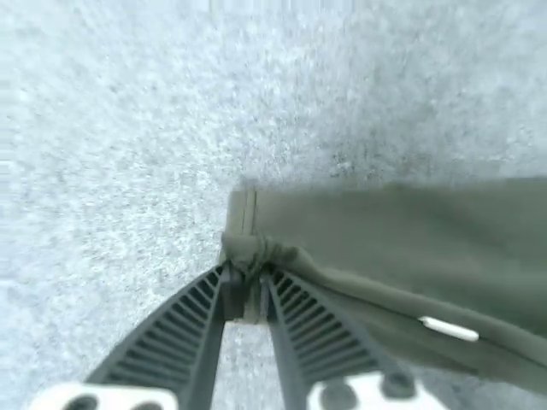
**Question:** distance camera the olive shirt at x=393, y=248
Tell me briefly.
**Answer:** The camera is 26.0 centimeters from the olive shirt at x=393, y=248.

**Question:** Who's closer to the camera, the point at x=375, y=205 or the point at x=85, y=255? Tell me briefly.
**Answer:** That would be the point at x=375, y=205.

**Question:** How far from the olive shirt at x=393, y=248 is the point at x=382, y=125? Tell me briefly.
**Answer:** roughly 10.1 centimeters

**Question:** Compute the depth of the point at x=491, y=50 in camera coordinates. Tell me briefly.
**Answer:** About 29.9 centimeters from the camera.

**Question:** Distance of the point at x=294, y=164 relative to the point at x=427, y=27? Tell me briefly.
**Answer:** 15.1 centimeters or so.

